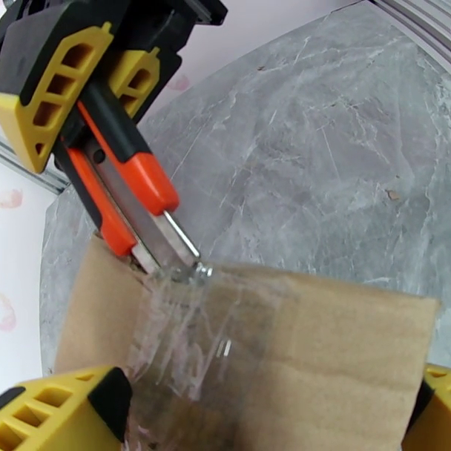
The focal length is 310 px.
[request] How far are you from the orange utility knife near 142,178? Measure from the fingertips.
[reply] Around 3.0in.
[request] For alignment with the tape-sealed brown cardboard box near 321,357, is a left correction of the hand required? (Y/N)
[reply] N.
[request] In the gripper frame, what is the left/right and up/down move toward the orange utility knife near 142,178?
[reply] 1.5in left and 2.3in up.
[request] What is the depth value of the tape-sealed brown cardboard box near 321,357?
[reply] Around 2.7in.
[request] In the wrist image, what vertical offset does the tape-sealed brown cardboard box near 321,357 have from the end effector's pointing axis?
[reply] 1.1in up.
